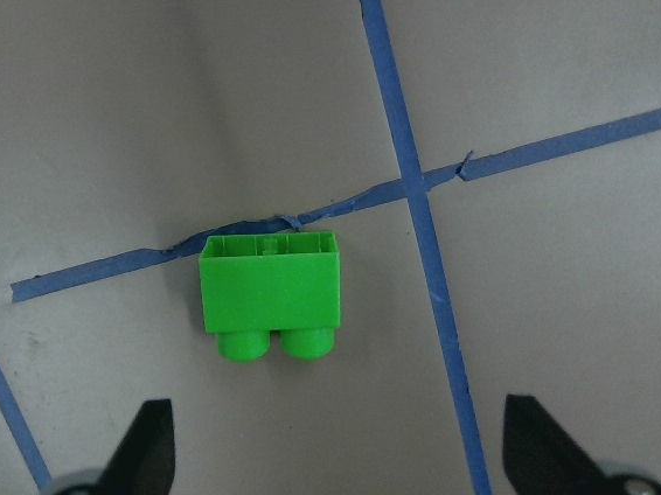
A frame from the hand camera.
> Starting from the current fingertip position, how should the arm move in the gripper frame to reach the green block located at (269, 297) in meters?
The move is 0.024 meters left, 0.014 meters up and 0.086 meters forward.
